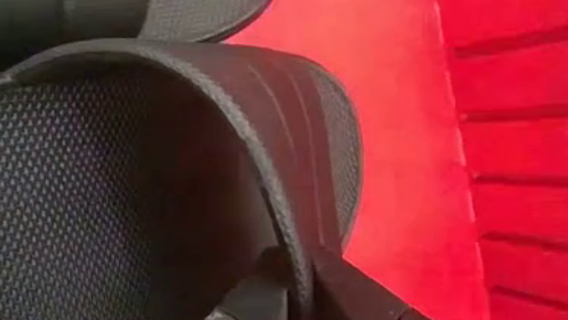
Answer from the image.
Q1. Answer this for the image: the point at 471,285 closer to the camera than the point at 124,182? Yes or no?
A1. no

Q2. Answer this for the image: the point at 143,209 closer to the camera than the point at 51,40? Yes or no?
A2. no

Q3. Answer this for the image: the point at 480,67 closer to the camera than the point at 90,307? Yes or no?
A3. no

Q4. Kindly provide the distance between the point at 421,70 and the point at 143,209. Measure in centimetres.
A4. 16.8 centimeters

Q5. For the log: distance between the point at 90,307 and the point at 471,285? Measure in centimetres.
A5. 21.5 centimeters

